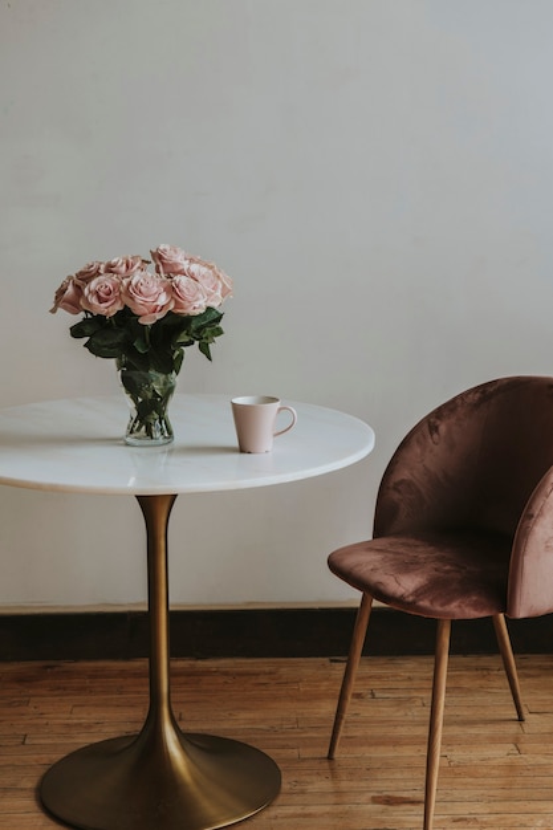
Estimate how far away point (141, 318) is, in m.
2.000
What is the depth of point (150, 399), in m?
2.082
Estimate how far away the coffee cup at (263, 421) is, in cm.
200.0
